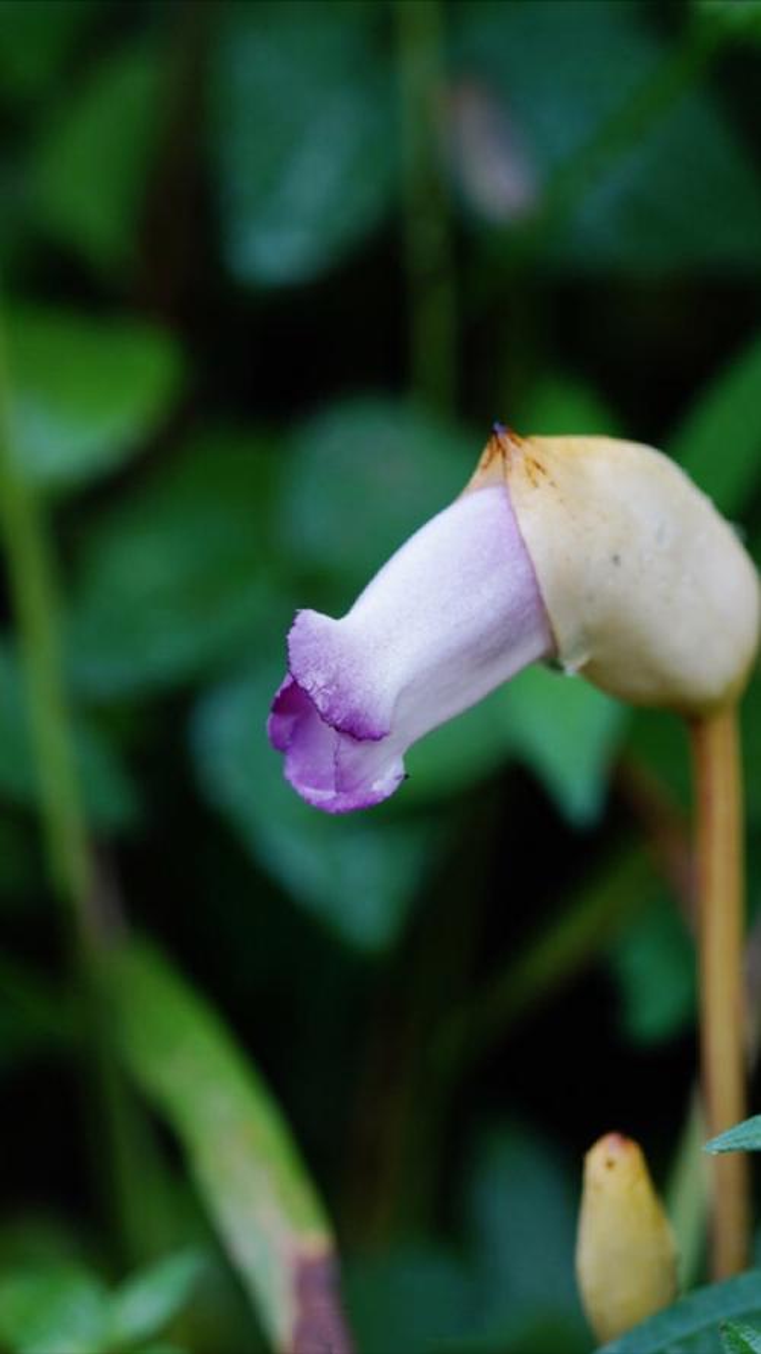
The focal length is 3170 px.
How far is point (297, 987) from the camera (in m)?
0.367
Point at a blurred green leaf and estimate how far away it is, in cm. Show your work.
Pixel: (296, 832)
Edge pixels: (198, 707), (402, 923)
Size in pixels = √((402 - 198)² + (923 - 707)²) = 297 px
True size ≈ 3.1 cm
Distance = focal length · true size / size in pixels = 3170 · 3.1 / 297 = 33.1 cm
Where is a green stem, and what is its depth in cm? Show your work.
Pixel: (617, 137)
Edge pixels: (513, 256), (717, 25)
Size in pixels = √((717 - 513)² + (256 - 25)²) = 308 px
True size ≈ 3.3 cm
Distance = focal length · true size / size in pixels = 3170 · 3.3 / 308 = 34.0 cm
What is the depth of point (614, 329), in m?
0.378
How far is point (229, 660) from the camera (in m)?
0.342
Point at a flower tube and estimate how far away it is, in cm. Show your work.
Pixel: (408, 652)
Edge pixels: (292, 783), (518, 527)
Size in pixels = √((518 - 292)² + (783 - 527)²) = 341 px
True size ≈ 2.4 cm
Distance = focal length · true size / size in pixels = 3170 · 2.4 / 341 = 22.3 cm
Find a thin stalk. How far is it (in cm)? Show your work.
Pixel: (723, 973)
Edge pixels: (719, 713), (728, 1270)
Size in pixels = √((728 - 719)² + (1270 - 713)²) = 557 px
True size ≈ 4.4 cm
Distance = focal length · true size / size in pixels = 3170 · 4.4 / 557 = 25.0 cm
